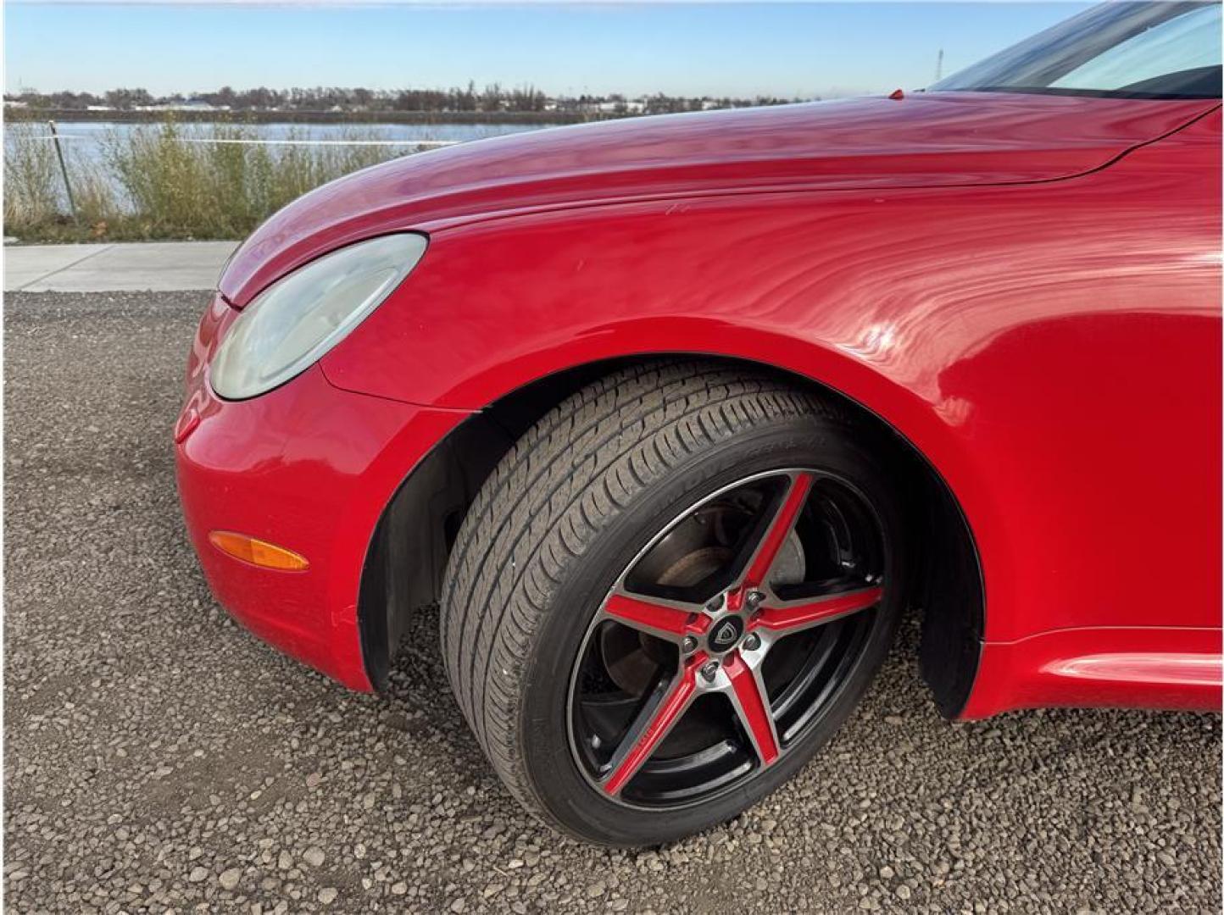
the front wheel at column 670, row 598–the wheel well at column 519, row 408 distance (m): 0.35
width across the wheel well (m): 0.84
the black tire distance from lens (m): 1.35
